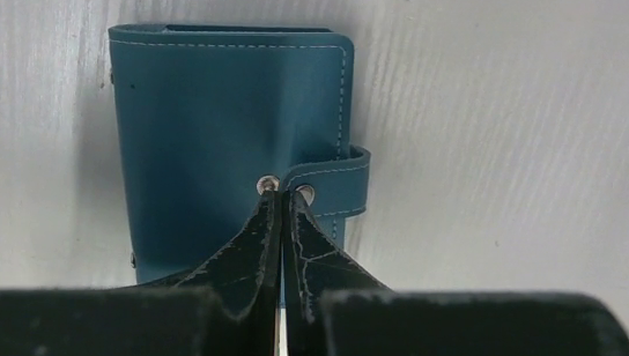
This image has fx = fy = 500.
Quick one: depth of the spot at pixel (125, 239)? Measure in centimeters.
Close to 19.7 centimeters.
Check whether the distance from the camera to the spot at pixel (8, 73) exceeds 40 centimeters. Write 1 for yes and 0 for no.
0
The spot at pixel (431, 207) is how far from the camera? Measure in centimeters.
Maybe 19.3 centimeters.
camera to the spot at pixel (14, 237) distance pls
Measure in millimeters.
Its depth is about 196 millimeters.
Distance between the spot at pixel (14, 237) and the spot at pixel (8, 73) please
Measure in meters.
~0.068 meters
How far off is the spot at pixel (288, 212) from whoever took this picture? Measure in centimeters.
12.4 centimeters, roughly.
